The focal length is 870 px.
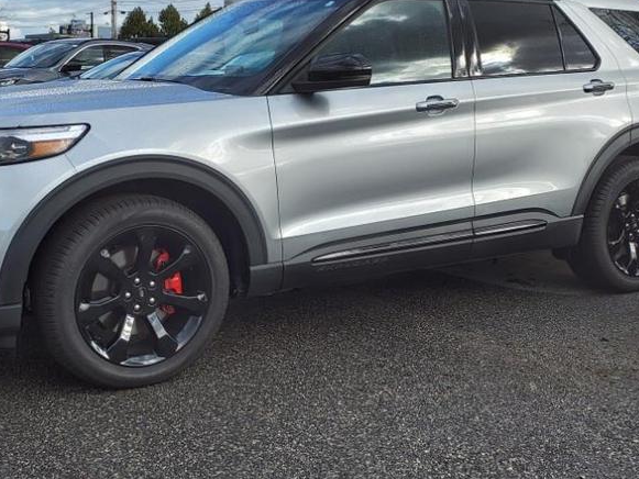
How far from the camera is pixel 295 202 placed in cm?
381

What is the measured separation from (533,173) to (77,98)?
238 cm

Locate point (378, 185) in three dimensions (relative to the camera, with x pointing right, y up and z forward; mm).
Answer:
(275, 254, 4023)

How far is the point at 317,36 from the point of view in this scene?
397cm

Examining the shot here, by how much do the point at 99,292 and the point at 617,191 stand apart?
3.00 meters

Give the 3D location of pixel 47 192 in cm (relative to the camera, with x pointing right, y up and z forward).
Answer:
(-103, 18, 324)

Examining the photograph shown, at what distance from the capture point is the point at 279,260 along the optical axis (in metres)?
3.82

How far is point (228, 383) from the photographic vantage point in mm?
3716

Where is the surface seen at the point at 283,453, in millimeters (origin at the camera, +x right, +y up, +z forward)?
(-128, -744, 3064)

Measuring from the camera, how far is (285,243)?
150 inches

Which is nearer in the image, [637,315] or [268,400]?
[268,400]

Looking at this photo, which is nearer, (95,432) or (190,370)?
(95,432)

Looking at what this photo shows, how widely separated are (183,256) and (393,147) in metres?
1.13

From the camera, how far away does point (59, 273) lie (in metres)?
3.30

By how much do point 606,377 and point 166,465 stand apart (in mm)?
1983

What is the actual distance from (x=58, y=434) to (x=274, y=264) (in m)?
1.16

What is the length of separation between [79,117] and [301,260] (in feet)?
3.81

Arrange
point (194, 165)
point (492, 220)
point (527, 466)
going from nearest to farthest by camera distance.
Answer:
point (527, 466) < point (194, 165) < point (492, 220)

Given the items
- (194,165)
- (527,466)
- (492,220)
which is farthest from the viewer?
(492,220)

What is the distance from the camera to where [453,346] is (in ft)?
13.9

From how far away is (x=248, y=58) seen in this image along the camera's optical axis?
4092 mm

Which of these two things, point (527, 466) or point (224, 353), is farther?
point (224, 353)

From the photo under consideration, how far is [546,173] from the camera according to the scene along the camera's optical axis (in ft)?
15.2
